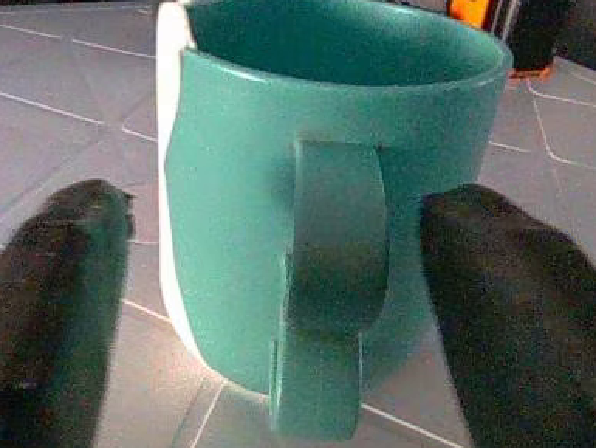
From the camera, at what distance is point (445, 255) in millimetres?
94

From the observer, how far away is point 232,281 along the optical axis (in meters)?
0.145

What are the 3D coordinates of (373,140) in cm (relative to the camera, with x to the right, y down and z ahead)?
(1.5, -1.7, 12.5)

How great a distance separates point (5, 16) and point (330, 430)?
473mm

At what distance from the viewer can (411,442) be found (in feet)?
0.549

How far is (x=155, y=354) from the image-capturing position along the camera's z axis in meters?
0.181

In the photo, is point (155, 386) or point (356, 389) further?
point (155, 386)

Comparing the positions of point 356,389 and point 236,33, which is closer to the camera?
point 356,389

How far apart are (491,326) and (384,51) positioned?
138 mm

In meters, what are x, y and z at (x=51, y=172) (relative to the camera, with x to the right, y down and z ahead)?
(-0.108, -0.022, 0.265)

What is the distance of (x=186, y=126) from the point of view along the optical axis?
13.9 centimetres

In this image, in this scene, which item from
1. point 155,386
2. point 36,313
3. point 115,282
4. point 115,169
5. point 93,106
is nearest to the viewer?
point 36,313

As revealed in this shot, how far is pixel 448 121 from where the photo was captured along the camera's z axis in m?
0.132

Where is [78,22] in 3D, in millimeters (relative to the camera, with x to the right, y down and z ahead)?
(-174, -160, 475)

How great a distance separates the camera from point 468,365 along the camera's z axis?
0.086 metres

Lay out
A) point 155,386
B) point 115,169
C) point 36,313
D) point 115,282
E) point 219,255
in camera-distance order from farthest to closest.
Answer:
point 115,169 > point 155,386 > point 219,255 > point 115,282 > point 36,313

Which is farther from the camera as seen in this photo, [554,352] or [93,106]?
[93,106]

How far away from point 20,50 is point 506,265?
40.8 cm

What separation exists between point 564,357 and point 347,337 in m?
0.053

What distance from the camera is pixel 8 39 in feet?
1.384

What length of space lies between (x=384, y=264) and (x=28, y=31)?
42.8 centimetres

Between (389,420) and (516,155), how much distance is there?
0.697 feet

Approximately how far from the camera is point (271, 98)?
122 millimetres
